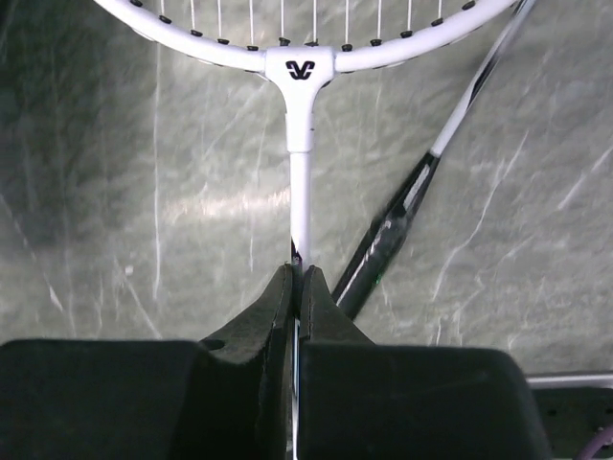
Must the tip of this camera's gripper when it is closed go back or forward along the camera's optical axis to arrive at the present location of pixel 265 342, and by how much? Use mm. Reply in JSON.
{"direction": "back", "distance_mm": 73}

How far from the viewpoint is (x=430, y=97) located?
22.6 centimetres

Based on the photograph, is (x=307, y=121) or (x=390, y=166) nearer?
(x=307, y=121)

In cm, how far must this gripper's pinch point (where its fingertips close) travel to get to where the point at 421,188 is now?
12.6

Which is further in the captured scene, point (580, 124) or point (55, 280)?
point (55, 280)

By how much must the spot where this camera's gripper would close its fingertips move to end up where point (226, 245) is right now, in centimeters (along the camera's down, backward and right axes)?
(-0.5, -13.8, -6.1)

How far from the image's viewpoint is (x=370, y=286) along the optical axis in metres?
0.268

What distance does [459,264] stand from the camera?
266mm

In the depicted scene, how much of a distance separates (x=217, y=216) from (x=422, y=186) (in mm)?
146

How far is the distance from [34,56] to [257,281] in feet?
0.711

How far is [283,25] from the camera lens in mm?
222

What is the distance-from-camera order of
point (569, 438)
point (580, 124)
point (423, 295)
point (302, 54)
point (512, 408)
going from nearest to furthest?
point (512, 408) → point (302, 54) → point (580, 124) → point (423, 295) → point (569, 438)

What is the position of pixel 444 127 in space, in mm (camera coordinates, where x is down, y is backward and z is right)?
(-62, -232, 81)

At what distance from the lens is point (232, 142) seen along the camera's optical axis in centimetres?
25.4

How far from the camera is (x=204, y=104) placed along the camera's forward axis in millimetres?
247

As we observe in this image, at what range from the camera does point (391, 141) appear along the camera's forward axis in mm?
239

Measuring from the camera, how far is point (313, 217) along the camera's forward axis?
0.268 metres

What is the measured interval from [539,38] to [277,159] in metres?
0.168

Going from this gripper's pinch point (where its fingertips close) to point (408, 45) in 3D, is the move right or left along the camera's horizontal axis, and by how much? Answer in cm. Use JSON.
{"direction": "right", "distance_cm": 3.3}

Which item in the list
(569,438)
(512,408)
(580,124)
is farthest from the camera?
(569,438)

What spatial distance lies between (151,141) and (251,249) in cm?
10.4

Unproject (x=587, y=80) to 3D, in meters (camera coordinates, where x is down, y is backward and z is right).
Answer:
(-0.083, -0.211, 0.155)

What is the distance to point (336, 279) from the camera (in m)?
0.285

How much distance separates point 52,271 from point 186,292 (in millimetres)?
122

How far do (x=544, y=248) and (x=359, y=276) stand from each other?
0.127 meters

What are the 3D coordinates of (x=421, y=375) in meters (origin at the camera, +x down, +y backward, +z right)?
(0.012, -0.032, 0.009)
